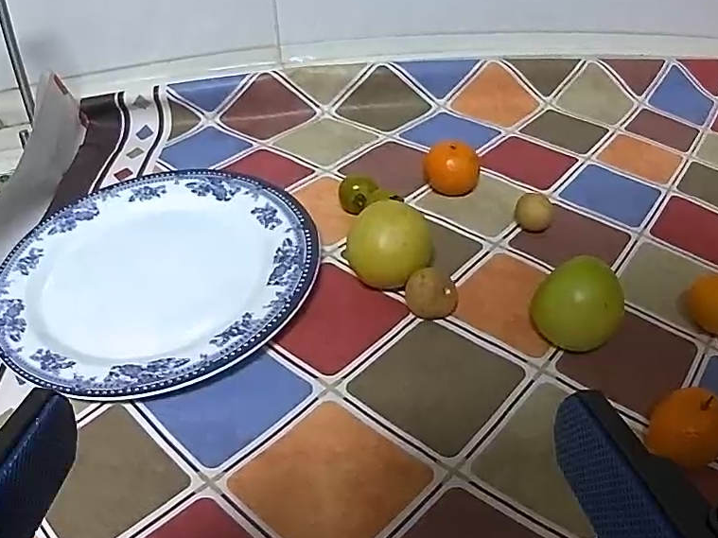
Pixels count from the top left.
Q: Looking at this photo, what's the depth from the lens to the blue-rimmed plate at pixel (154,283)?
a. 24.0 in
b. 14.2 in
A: b
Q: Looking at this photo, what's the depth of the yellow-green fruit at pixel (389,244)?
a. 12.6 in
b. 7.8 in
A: a
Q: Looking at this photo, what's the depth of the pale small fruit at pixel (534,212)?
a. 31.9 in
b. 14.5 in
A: b
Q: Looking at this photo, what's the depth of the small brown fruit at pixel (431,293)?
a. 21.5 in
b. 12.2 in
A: b
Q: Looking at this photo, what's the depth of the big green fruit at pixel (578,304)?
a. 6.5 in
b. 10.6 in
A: b
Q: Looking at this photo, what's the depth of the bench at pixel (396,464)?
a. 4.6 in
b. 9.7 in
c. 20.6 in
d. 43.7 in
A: b
